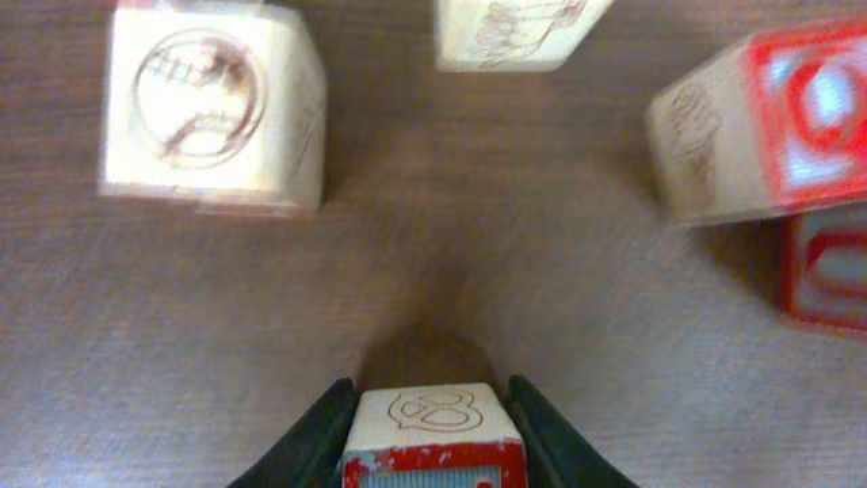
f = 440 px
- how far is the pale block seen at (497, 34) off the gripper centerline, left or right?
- Right by 1.4 centimetres.
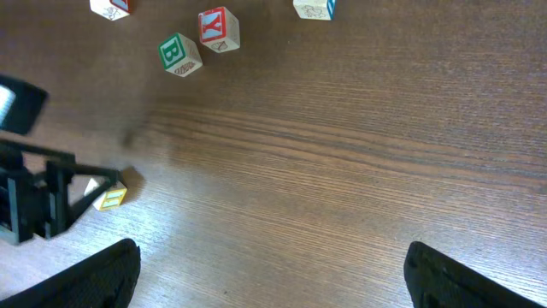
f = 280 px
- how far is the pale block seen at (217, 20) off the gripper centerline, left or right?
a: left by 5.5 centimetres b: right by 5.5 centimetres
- a
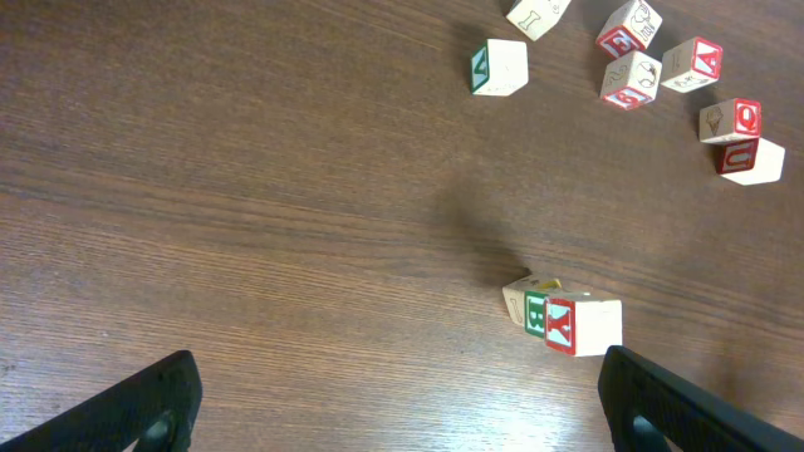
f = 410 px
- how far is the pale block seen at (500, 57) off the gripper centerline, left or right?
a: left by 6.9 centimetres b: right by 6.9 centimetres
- b
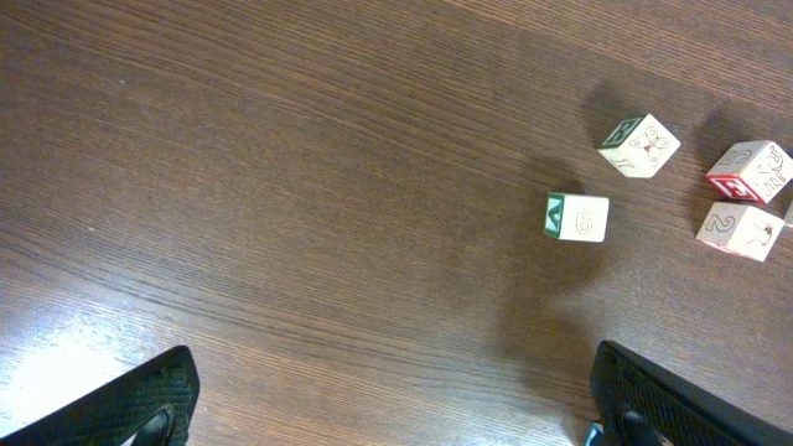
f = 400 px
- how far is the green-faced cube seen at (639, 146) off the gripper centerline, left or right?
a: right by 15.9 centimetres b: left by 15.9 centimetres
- a
